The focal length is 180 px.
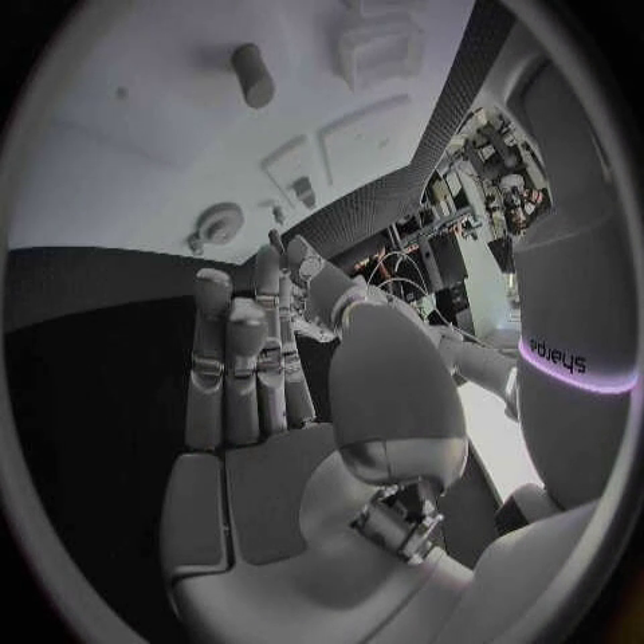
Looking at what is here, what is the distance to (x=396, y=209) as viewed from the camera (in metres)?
0.51

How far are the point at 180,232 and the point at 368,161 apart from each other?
10.46 inches

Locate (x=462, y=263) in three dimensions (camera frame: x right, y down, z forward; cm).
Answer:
(110.7, -35.6, 109.2)

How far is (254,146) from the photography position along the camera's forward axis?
5.16 inches

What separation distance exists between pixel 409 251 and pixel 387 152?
123.4 cm

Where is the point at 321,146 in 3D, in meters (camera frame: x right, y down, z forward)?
(0.004, -0.157, 0.167)

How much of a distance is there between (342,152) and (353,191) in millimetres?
127

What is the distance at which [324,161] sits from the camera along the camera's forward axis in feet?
0.63

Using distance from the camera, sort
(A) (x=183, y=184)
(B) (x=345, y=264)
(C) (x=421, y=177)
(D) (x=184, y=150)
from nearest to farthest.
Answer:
(D) (x=184, y=150) < (A) (x=183, y=184) < (C) (x=421, y=177) < (B) (x=345, y=264)

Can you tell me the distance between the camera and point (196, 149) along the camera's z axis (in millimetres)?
100

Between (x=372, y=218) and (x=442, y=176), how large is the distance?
3.560ft

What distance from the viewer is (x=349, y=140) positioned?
168mm

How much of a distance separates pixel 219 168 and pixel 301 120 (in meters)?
0.08

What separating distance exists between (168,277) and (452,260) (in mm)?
1585

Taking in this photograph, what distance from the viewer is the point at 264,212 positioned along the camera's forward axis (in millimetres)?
239

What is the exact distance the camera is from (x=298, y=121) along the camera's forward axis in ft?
0.41

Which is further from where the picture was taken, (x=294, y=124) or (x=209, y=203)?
(x=209, y=203)

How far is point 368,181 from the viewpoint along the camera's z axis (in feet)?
0.93

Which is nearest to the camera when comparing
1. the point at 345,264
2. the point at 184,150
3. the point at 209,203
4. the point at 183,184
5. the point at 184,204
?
the point at 184,150

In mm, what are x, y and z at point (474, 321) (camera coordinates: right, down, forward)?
(3289, -7, 2944)

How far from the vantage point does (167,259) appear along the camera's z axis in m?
0.20

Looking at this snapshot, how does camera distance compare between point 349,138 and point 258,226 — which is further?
point 258,226

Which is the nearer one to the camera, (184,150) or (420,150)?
(184,150)
